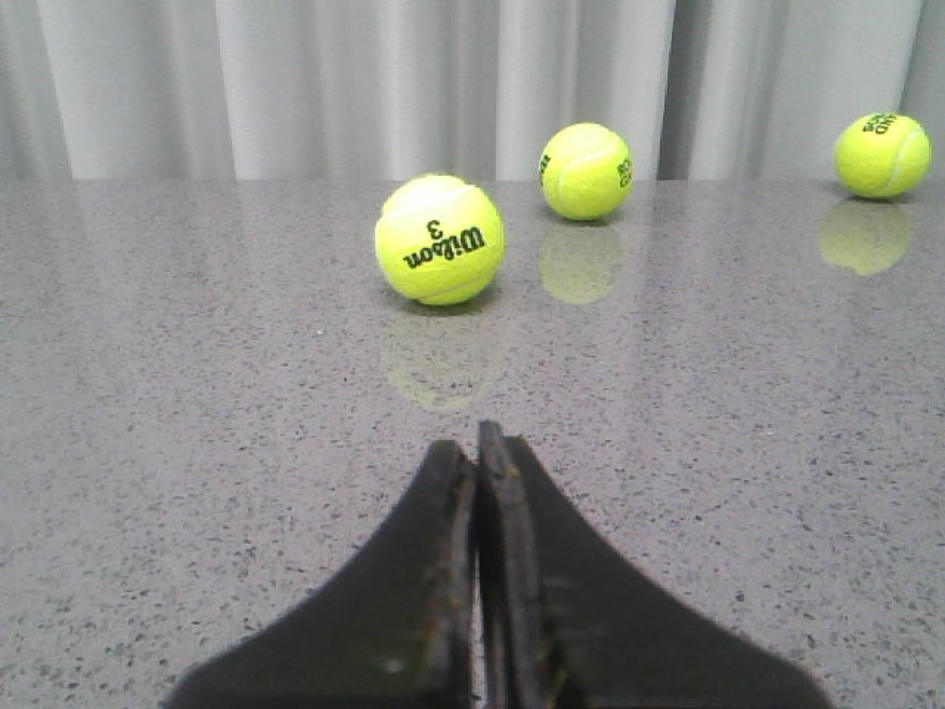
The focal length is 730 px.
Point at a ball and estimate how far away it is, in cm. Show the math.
Position in the image: (437, 232)
Endpoints: (440, 175), (440, 305)
Size in pixels = 305 - 175 = 130 px
Actual size ≈ 6.5 cm
Distance = focal length · actual size / size in pixels = 730 · 6.5 / 130 = 36.5 cm
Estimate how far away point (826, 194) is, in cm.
59.3
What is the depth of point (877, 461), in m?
0.259
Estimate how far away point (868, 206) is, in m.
0.557
